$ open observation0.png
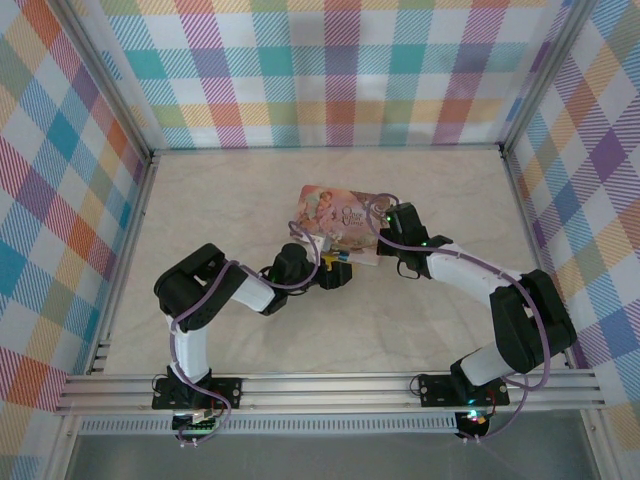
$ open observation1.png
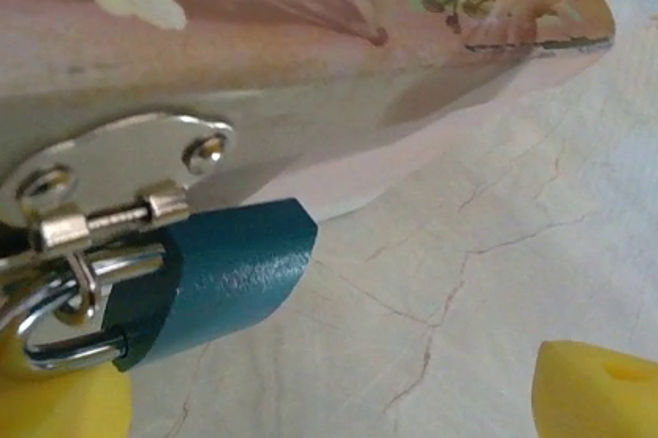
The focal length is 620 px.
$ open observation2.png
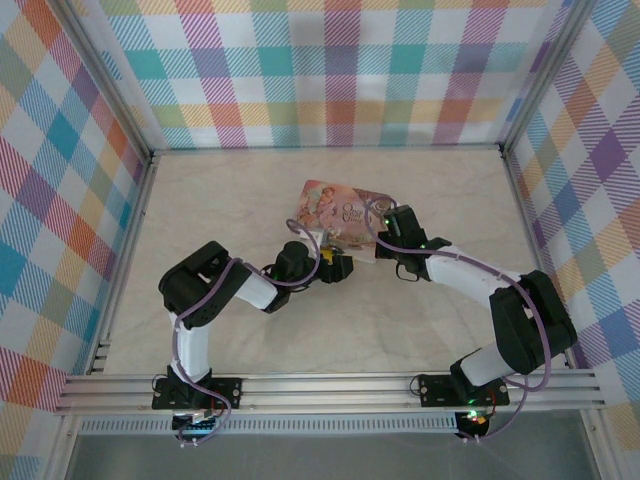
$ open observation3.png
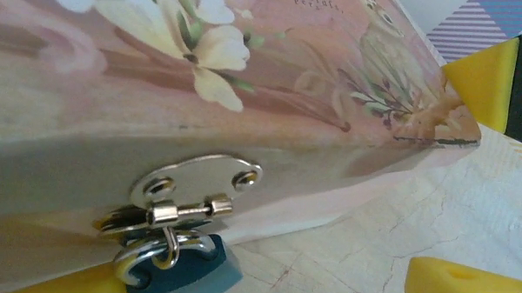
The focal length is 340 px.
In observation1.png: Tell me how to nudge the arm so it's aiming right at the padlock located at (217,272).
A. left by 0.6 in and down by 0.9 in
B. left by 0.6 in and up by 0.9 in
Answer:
B.
